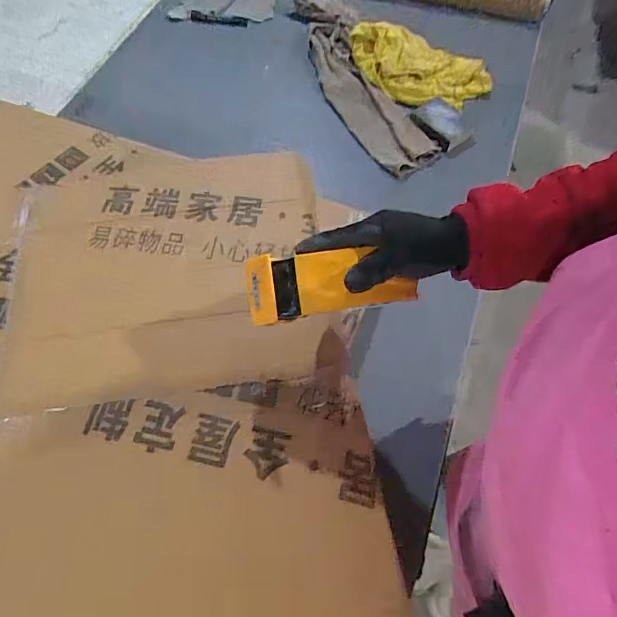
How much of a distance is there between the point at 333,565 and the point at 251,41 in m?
1.000

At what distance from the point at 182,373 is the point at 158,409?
0.147ft

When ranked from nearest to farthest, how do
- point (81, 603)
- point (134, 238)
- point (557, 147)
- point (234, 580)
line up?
1. point (81, 603)
2. point (234, 580)
3. point (134, 238)
4. point (557, 147)

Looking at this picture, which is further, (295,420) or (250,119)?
(250,119)

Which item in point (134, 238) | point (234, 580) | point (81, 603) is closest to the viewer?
point (81, 603)

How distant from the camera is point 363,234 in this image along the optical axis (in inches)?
17.35

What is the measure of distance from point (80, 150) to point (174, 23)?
1.511 ft

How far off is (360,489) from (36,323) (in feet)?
1.373

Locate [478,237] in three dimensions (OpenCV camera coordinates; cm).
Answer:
(14.9, -6.2, 42.2)

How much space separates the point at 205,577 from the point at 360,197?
640 millimetres

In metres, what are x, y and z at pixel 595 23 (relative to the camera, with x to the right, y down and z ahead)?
(1.260, -1.252, 2.139)

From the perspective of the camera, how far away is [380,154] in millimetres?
859

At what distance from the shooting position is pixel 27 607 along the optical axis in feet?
1.404

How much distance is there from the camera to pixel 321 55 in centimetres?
96.6

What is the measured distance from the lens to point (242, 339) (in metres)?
0.541

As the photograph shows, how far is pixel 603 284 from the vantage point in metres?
0.281

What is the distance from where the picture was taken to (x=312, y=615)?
18.62 inches

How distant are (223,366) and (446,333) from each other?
1.152 ft

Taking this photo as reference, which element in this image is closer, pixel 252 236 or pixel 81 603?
pixel 81 603

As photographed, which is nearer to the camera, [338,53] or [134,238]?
[134,238]

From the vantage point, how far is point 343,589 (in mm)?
494

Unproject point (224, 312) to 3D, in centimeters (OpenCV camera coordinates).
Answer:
(-10.0, 0.5, 56.2)

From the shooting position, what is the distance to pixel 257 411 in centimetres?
50.8
